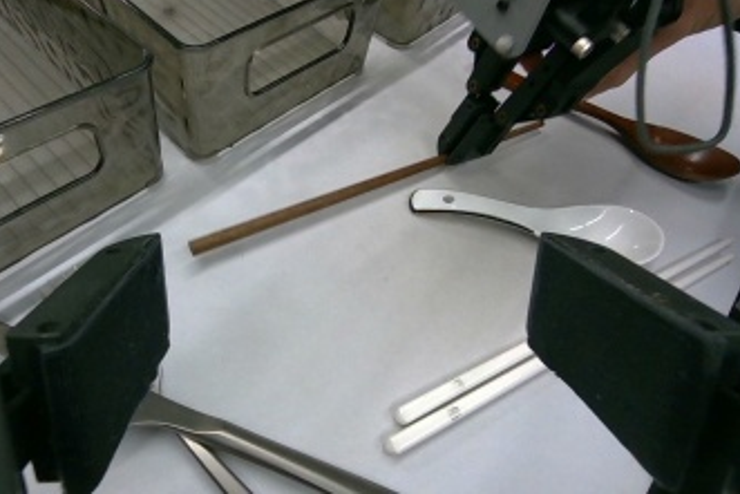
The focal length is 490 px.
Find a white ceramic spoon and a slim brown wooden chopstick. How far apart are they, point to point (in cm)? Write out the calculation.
White ceramic spoon: pixel (615, 226), depth ≈ 26.6 cm
Slim brown wooden chopstick: pixel (253, 226), depth ≈ 24.8 cm
Offset across the image ≈ 19.8 cm
Depth offset = 26.6 - 24.8 = 1.8 cm
Straight-line distance = √(offset across the image² + depth offset²) = √(19.8² + 1.8²) = 19.9 cm
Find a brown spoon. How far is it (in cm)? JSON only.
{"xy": [709, 164], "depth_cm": 31.1}
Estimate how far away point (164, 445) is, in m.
0.190
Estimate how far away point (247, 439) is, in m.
0.192
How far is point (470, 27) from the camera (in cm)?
39.3
